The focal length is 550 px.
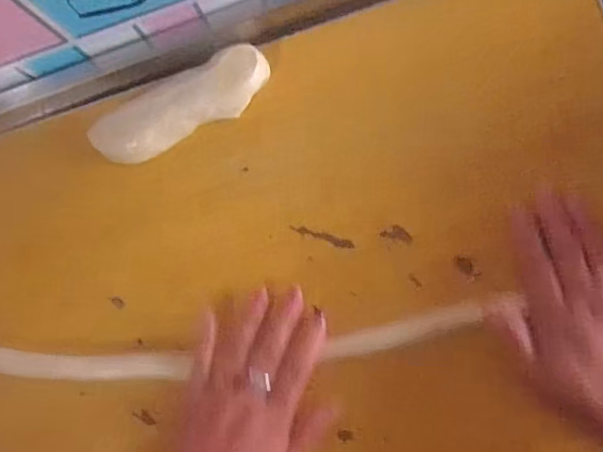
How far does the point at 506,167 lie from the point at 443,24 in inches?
4.76

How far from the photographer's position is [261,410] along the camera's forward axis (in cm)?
38.9

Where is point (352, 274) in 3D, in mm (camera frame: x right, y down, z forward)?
(40, 38, 425)

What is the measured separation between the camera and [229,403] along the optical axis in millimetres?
391

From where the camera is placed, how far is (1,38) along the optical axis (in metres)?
0.39

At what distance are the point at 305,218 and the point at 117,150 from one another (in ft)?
0.53

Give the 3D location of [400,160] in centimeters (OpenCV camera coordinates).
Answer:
(7.9, -5.2, 43.2)

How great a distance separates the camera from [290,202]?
43.8cm

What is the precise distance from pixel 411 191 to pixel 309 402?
178 mm

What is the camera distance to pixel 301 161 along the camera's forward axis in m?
0.44

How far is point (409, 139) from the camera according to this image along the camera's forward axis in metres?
0.43

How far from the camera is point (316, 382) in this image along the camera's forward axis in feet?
1.33

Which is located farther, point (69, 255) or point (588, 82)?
point (69, 255)

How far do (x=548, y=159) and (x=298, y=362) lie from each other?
239 millimetres

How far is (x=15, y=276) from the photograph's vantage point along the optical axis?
18.11 inches

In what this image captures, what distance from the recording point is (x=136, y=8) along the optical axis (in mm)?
396

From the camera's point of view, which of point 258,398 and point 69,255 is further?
point 69,255

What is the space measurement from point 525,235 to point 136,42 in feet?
1.10

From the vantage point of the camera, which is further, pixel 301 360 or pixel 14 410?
pixel 14 410

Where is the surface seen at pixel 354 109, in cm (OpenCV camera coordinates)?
(4.2, -9.3, 43.6)

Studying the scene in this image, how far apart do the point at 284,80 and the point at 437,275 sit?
0.20 metres
